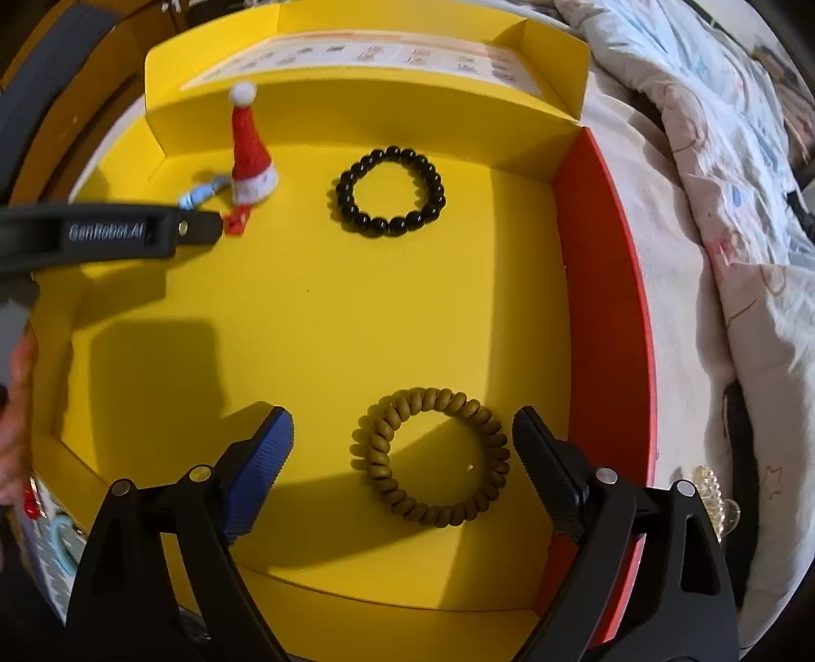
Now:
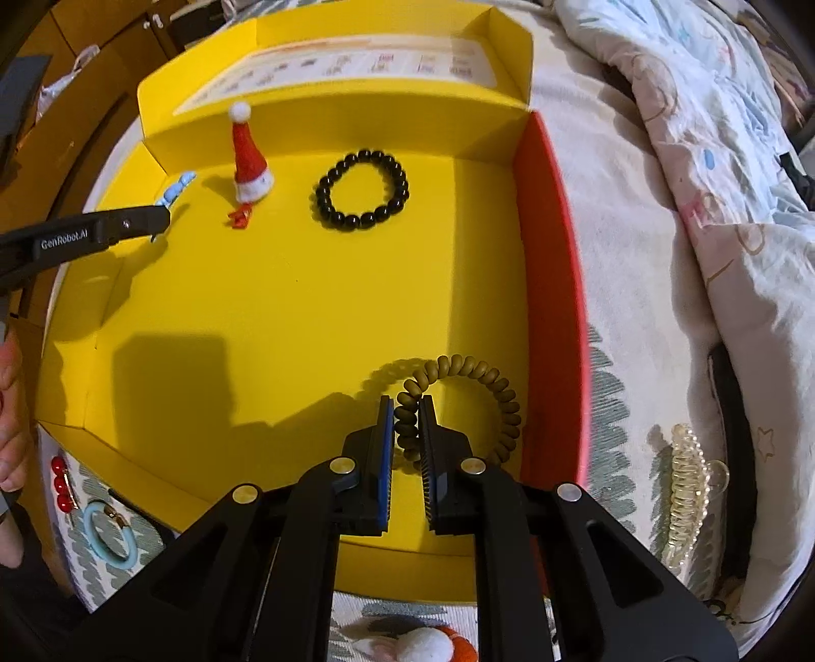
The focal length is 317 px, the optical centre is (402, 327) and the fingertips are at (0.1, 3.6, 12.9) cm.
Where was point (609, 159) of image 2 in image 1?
[641, 187]
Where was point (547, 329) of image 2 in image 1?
[598, 365]
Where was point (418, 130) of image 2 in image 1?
[456, 132]
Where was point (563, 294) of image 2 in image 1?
[623, 329]
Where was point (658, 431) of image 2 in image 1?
[679, 472]
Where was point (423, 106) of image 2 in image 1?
[465, 105]
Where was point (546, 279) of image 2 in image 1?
[598, 310]
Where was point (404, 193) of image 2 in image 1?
[440, 199]
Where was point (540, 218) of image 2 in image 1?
[591, 242]
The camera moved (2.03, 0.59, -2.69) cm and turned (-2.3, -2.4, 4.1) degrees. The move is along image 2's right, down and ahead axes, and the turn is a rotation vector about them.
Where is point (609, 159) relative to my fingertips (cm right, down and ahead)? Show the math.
Same point in image 1: (641, 187)
Lens distortion: too large to triangulate
Depth: about 20.4 cm
Right of the camera: about 18.3 cm
Down from the camera: about -14.7 cm
From the fingertips = (right, down, depth) - fingertips = (18.3, -14.7, 20.4) - (0.1, 3.6, 12.9) = (18.2, -18.3, 7.5) cm
If I closed now, would that point be between the fingertips? no
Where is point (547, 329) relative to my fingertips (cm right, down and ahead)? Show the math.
Same point in image 1: (598, 365)
Lens distortion: too large to triangulate
Depth: about 13.5 cm
Right of the camera: about 6.7 cm
Down from the camera: about 0.1 cm
From the fingertips = (right, down, depth) - fingertips = (6.7, 0.1, 13.5) - (0.1, 3.6, 12.9) = (6.6, -3.5, 0.6) cm
If I closed now, would that point be between the fingertips? no
